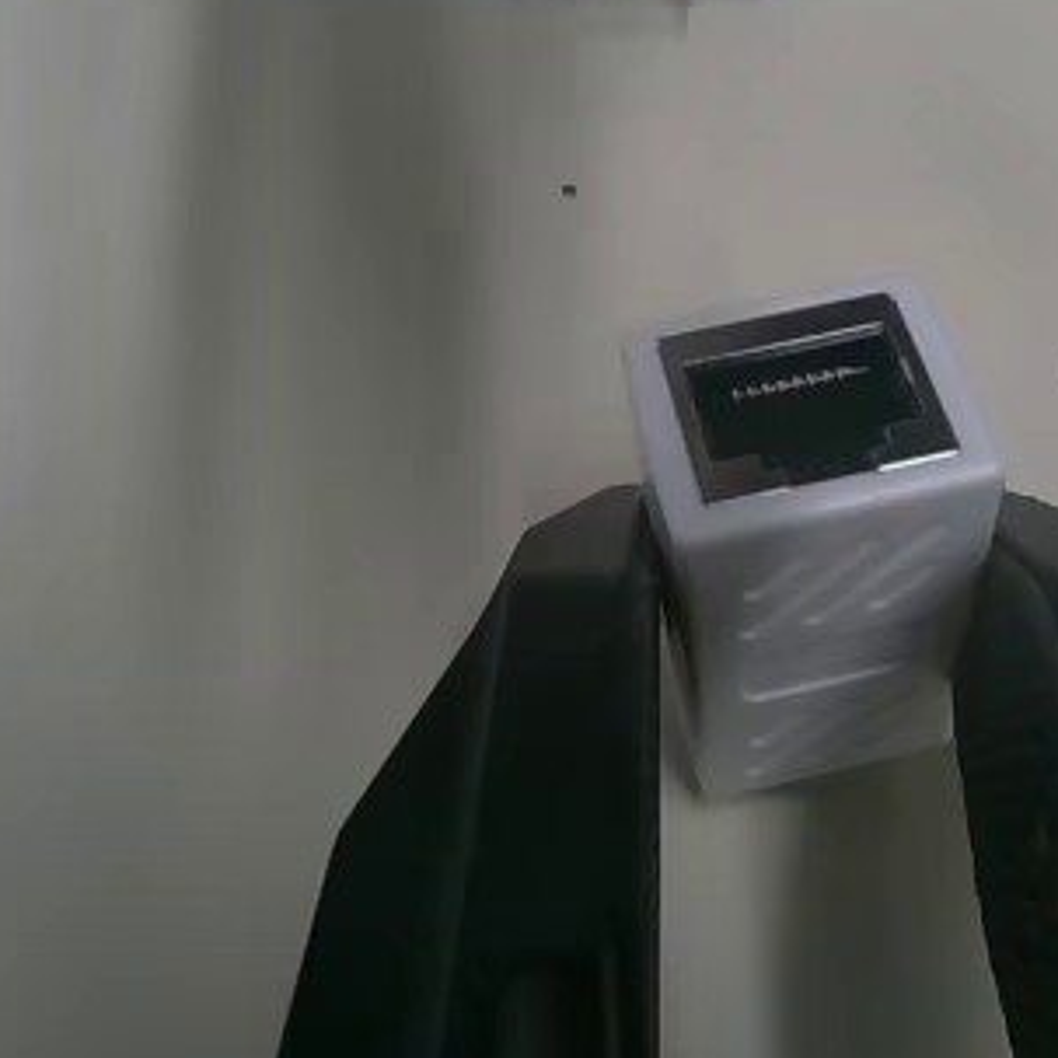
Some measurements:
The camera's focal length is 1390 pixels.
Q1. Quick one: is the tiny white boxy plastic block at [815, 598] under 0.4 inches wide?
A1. No

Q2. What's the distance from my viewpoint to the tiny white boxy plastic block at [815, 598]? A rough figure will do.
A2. Roughly 3 inches

